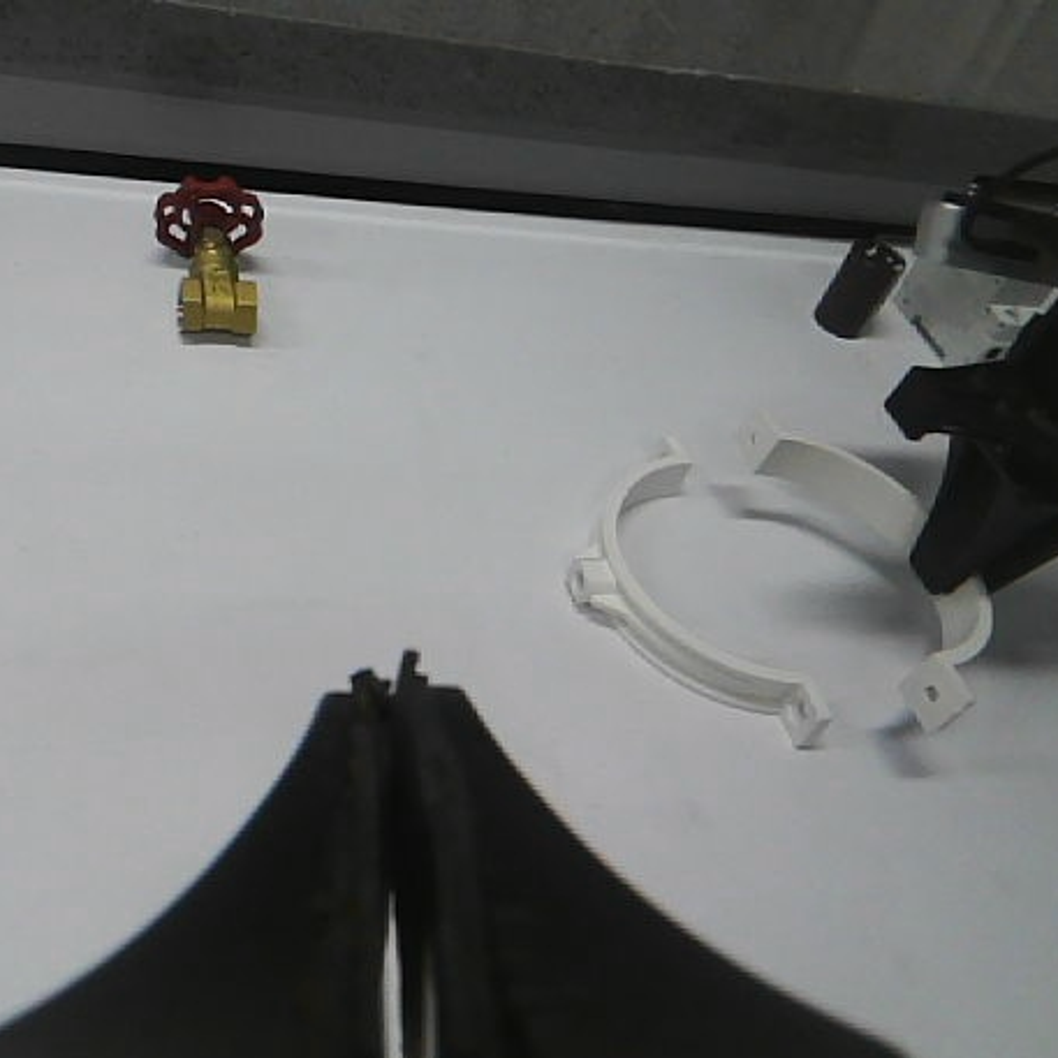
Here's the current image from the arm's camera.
The breadth of the small dark cylinder is about 3.0 centimeters.
The distance between the lens and the small dark cylinder is 61.2 centimeters.
